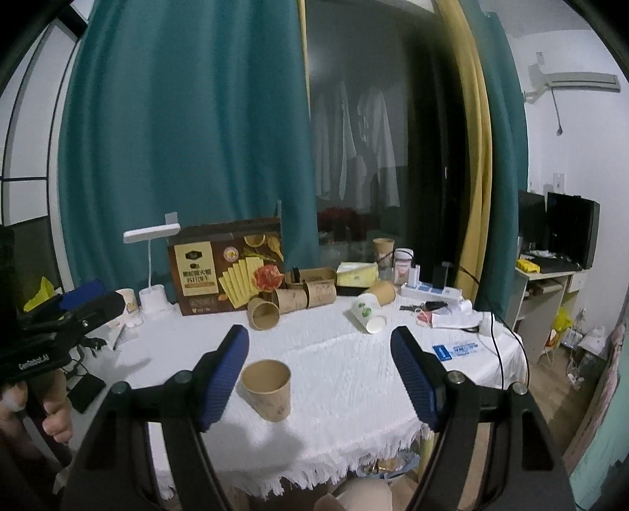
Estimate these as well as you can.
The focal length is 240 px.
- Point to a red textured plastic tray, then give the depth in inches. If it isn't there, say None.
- None
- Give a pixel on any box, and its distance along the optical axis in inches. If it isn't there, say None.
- x=226, y=265, 25.1 inches
